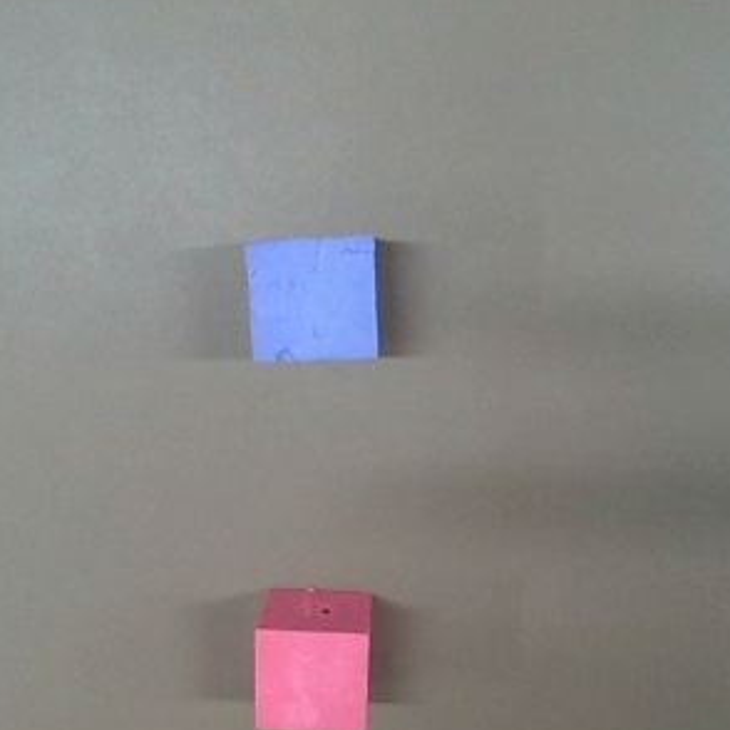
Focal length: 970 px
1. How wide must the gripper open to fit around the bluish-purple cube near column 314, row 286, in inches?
Probably around 2.4 in.
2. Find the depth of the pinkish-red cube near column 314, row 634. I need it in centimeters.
I'd say 50.8 cm.
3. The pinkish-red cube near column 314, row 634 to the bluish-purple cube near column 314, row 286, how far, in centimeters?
approx 18.1 cm
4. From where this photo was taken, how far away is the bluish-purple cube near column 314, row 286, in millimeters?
463 mm from the camera.
